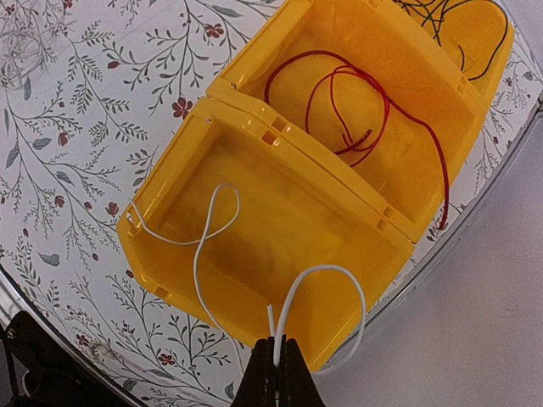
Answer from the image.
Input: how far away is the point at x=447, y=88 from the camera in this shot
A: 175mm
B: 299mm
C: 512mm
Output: A
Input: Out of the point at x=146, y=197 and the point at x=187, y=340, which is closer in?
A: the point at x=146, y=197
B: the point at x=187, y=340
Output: A
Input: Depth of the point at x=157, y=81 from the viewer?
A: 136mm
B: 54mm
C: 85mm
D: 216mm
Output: D
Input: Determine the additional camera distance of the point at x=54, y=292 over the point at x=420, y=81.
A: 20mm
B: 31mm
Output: B
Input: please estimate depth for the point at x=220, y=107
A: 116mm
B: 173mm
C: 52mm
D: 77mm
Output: B
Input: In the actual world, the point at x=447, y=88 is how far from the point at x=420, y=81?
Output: 24mm
